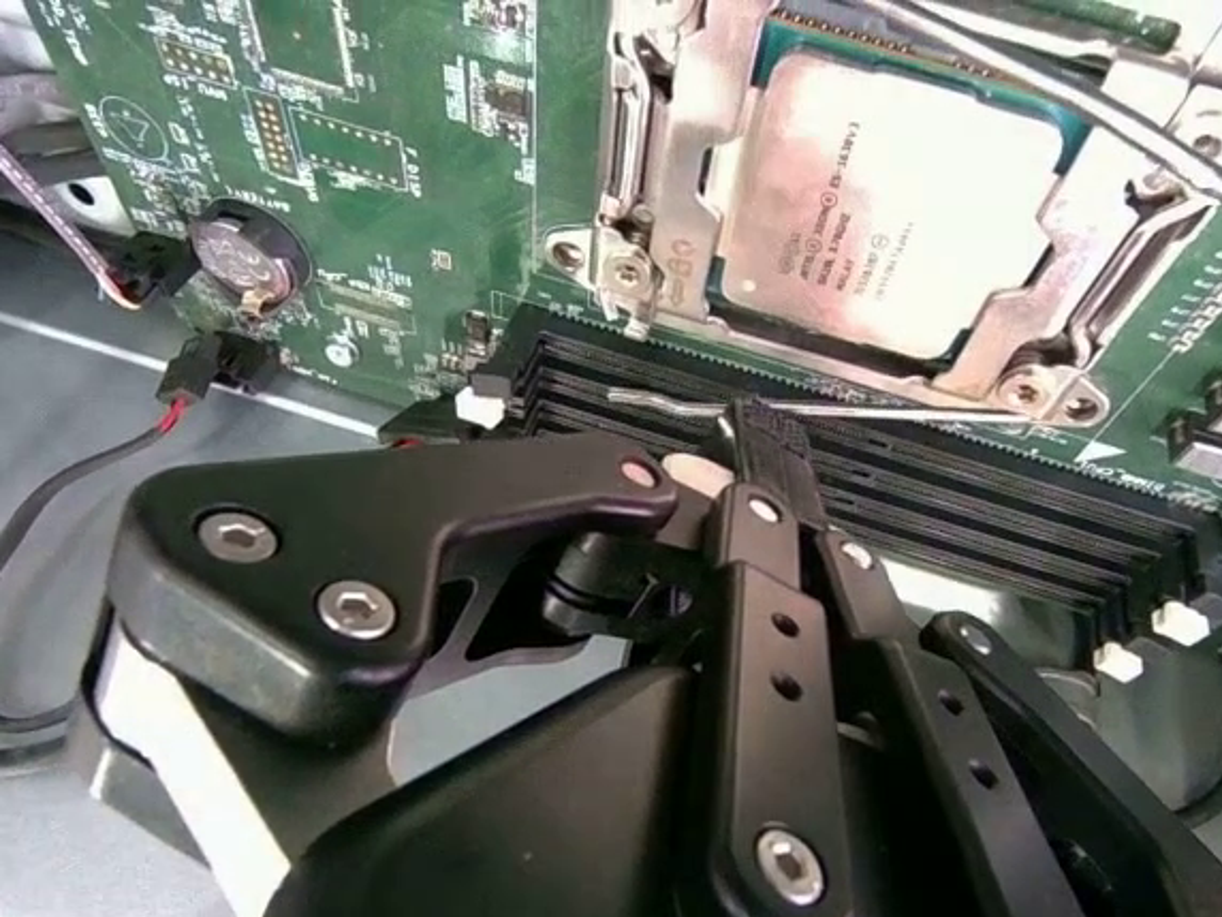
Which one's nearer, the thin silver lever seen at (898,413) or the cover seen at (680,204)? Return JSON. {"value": "cover"}
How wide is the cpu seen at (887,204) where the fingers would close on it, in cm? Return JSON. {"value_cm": 4.4}
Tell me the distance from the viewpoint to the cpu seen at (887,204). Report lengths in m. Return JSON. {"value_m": 0.117}
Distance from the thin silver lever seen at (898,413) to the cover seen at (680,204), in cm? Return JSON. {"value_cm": 5.7}
